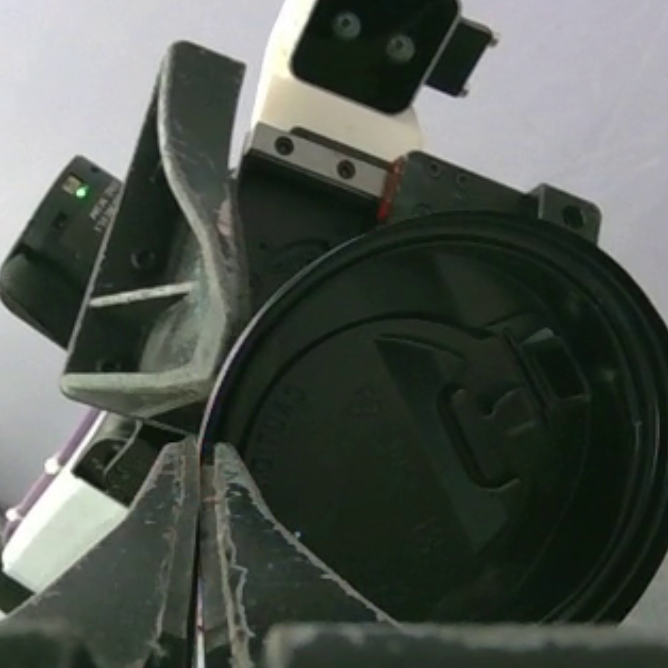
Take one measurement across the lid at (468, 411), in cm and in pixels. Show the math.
True size ≈ 8.5 cm
Opposite edges: (302, 273), (655, 567)
Size in pixels = √((655 - 302)² + (567 - 273)²) = 459 px
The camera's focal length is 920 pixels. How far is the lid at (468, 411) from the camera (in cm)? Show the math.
Depth = focal length × true size / size in pixels = 920 × 8.5 / 459 = 17.0 cm
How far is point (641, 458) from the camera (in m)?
0.168
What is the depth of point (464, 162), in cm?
76.3
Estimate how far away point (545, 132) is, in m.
0.748
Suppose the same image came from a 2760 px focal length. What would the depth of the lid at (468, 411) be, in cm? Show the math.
Depth = focal length × true size / size in pixels = 2760 × 8.5 / 459 = 51.1 cm
